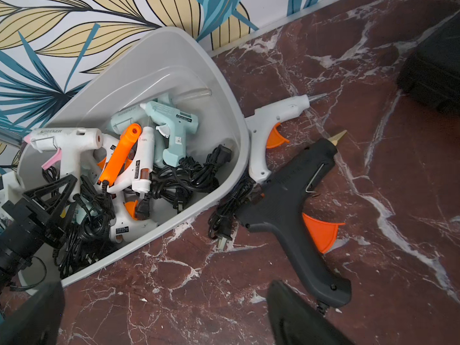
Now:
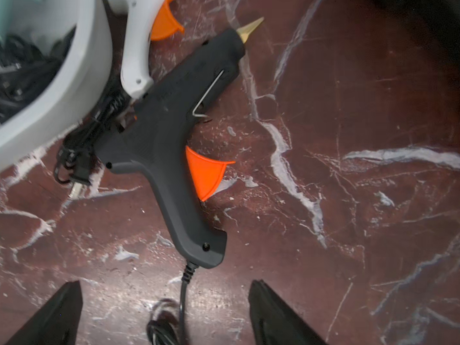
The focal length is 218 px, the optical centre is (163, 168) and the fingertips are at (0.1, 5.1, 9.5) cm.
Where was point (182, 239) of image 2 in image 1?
[312, 280]
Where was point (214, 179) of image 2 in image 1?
[330, 237]
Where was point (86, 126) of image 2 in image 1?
[227, 202]
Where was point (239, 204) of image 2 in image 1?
[356, 259]
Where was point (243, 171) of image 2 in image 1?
[354, 232]
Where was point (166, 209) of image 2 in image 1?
[294, 257]
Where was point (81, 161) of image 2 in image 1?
[226, 224]
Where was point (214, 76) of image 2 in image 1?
[317, 167]
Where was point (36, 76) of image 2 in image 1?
[207, 173]
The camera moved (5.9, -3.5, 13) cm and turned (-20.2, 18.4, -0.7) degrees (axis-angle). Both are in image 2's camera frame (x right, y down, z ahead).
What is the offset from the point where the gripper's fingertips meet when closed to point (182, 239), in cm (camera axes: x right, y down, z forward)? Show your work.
In image 1: (312, 280)
Lens distortion: small, but non-square pixels can throw off triangulation
Estimated depth: about 17.8 cm
Right of the camera: about 1.6 cm
Down from the camera: about 5.4 cm
From the fingertips = (right, down, depth) - fingertips = (1.6, 5.4, 17.8) - (0.1, 5.1, 9.5) = (1.5, 0.3, 8.3) cm
Between the fingers? no
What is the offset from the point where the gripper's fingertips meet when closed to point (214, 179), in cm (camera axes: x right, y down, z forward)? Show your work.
In image 1: (330, 237)
Lens distortion: small, but non-square pixels can throw off triangulation
Estimated depth: about 18.7 cm
Right of the camera = (x - centre x) * depth / focal length = (214 - 163) * 18.7 / 218 = 4.4 cm
Down from the camera = (y - centre y) * depth / focal length = (179 - 168) * 18.7 / 218 = 0.9 cm
From the fingertips = (right, down, depth) - fingertips = (4.4, 0.9, 18.7) - (0.1, 5.1, 9.5) = (4.3, -4.2, 9.2) cm
Between the fingers? no
